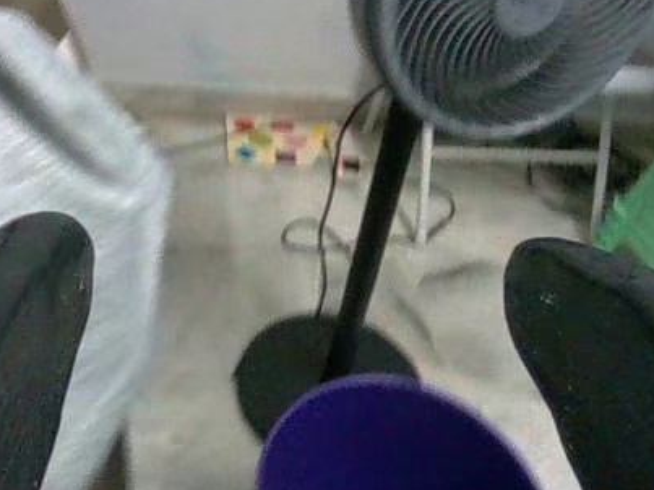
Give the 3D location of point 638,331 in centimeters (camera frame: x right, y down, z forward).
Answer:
(3.3, 0.9, 7.5)

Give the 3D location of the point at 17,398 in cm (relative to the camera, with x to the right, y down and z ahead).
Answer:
(-3.4, 1.7, 7.1)

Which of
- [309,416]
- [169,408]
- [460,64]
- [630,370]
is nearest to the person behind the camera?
[630,370]

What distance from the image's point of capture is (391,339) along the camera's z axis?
1103mm

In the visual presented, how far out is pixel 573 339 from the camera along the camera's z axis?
0.089m

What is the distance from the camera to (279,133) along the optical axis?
4.941ft

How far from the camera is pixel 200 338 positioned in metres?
1.041

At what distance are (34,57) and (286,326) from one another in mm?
856

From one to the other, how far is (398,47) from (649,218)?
2.949 feet

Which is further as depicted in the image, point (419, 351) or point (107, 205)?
point (419, 351)

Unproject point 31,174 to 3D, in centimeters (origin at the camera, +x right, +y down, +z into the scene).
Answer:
(-9.6, -2.3, 20.5)

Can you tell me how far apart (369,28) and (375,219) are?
30.4 cm

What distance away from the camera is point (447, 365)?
43.58 inches

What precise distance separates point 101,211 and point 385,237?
615 mm

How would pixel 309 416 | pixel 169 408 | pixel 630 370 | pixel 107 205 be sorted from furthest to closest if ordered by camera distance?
pixel 169 408
pixel 309 416
pixel 107 205
pixel 630 370

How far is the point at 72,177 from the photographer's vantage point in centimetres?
21.9

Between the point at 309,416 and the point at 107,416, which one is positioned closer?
the point at 107,416

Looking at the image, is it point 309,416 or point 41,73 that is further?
point 309,416

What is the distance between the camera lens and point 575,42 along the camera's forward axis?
578 millimetres

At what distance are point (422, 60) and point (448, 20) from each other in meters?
0.038

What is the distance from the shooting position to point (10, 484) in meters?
0.071

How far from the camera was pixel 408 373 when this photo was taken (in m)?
1.047
